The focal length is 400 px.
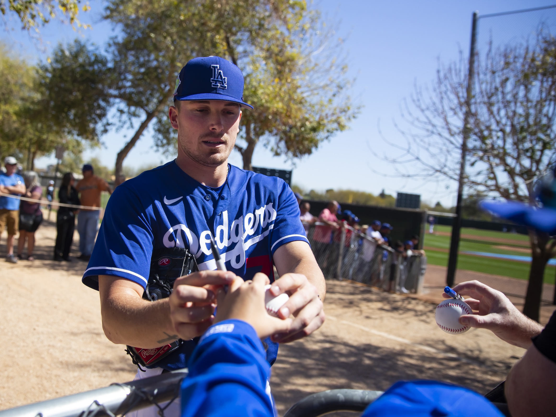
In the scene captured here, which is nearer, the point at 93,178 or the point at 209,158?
the point at 209,158

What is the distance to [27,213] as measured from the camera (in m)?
8.36

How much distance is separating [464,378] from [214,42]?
28.4 feet

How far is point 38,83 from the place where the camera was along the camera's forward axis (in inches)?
532

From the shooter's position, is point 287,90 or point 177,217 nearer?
point 177,217

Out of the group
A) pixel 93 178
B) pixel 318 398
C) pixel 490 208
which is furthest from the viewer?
pixel 93 178

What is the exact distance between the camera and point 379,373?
4.96 metres

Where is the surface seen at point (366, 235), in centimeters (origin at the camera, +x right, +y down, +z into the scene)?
(241, 73, 1105)

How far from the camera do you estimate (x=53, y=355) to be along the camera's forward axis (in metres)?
4.45

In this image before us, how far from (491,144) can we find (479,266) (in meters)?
15.6

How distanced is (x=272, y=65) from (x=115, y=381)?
832 cm

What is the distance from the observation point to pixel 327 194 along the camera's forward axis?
742 inches

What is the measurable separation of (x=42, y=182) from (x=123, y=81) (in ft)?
64.7

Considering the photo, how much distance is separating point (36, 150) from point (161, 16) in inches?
927

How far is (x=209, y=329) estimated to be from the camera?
84 centimetres

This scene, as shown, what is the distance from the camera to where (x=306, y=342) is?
19.3 ft

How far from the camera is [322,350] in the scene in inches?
221

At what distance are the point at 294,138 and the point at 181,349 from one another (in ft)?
34.5

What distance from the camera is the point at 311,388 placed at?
4.36m

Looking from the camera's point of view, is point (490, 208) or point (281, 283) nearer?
point (490, 208)

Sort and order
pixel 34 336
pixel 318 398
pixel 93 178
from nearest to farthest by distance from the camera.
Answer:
pixel 318 398
pixel 34 336
pixel 93 178

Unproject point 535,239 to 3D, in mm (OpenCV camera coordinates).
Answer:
(4656, 557, 7417)

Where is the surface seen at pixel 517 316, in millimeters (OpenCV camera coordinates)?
(883, 400, 1513)
